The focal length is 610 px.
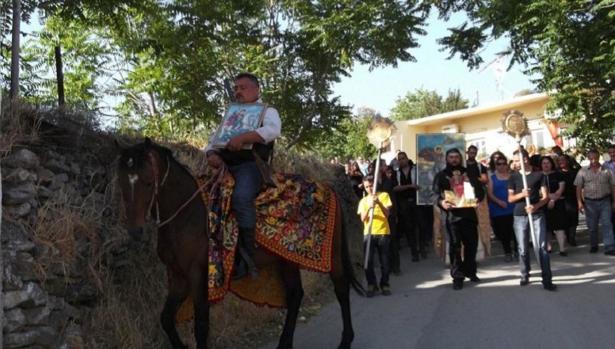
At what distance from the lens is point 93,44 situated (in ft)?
55.3

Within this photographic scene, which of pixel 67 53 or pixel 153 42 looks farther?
pixel 67 53

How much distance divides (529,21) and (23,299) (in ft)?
36.8

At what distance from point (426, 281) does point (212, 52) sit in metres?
7.97

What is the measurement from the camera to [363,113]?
5566 centimetres

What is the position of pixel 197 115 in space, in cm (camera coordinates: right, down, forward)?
(-271, -145, 1514)

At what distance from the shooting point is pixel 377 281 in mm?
10820

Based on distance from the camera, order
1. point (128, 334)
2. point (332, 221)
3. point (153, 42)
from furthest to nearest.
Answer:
1. point (153, 42)
2. point (332, 221)
3. point (128, 334)

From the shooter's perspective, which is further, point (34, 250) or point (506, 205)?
point (506, 205)

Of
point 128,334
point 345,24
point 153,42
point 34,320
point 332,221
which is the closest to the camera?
point 34,320

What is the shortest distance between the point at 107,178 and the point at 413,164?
32.6 ft

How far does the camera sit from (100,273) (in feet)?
18.9

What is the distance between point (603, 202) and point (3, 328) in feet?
39.4

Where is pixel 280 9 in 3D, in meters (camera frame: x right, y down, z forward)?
(-0.79, -4.85, 18.05)

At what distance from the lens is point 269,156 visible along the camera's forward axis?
254 inches

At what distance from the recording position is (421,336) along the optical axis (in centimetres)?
706

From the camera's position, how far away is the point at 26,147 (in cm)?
543

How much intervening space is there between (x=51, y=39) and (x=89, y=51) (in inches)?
90.2

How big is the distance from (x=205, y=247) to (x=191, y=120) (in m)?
10.1

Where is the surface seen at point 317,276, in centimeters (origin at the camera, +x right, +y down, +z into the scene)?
(16, 173, 1034)

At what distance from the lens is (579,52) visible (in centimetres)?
1332

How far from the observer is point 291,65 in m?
17.6

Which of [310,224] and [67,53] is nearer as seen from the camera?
[310,224]
